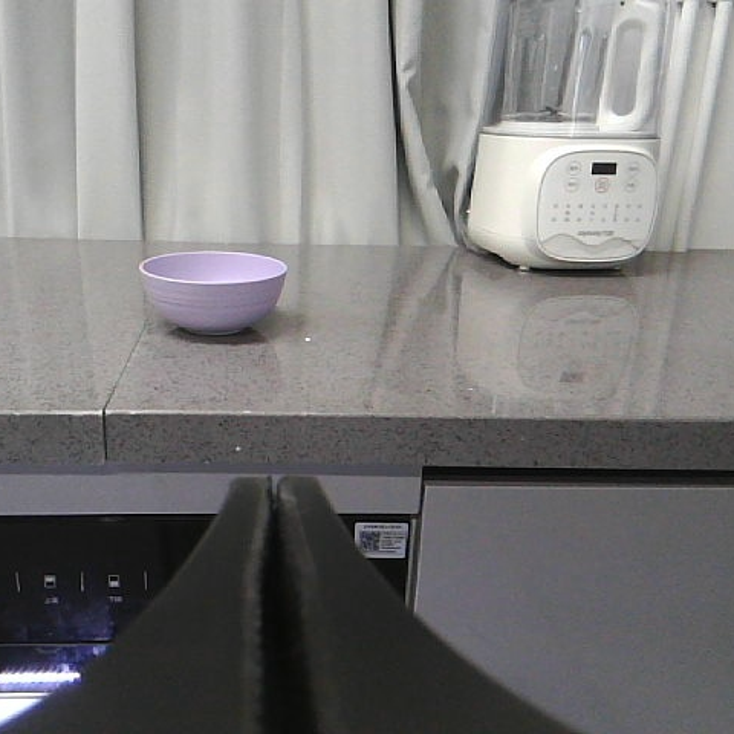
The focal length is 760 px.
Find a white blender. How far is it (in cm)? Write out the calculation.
Location: (563, 194)
Endpoints: (483, 127), (657, 138)
Size in the image = √((657 − 483)² + (138 − 127)²) = 174 px
Actual size ≈ 21.2 cm
Distance = focal length × actual size / size in the image = 760 × 21.2 / 174 = 92.6 cm
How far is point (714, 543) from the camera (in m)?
0.580
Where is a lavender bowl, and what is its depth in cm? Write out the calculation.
Location: (217, 294)
Endpoints: (146, 292), (280, 292)
Size in the image = 280 − 146 = 134 px
Actual size ≈ 11.8 cm
Distance = focal length × actual size / size in the image = 760 × 11.8 / 134 = 66.9 cm
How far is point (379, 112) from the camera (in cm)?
108.9
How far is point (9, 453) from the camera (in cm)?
52.6
